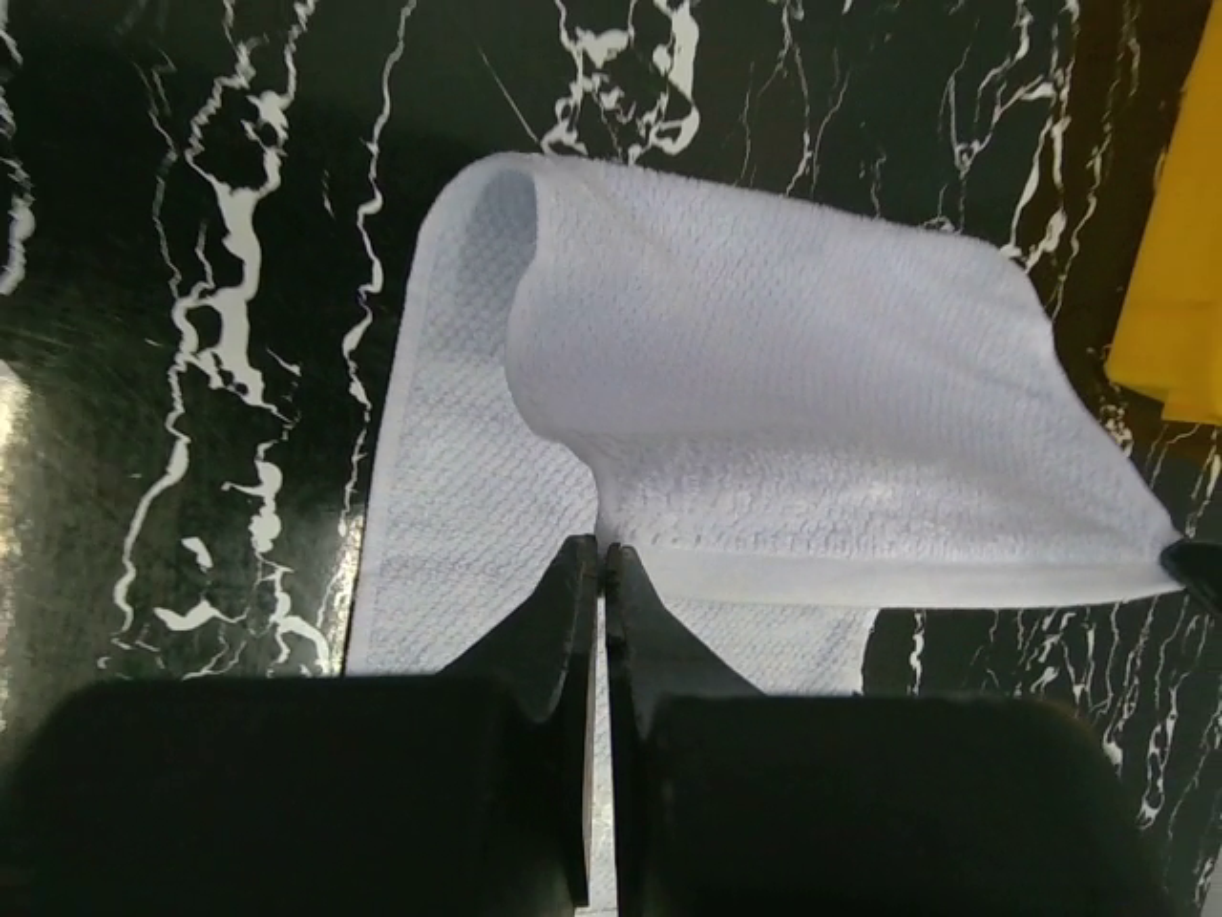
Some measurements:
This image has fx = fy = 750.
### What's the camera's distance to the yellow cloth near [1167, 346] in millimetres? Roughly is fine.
366mm

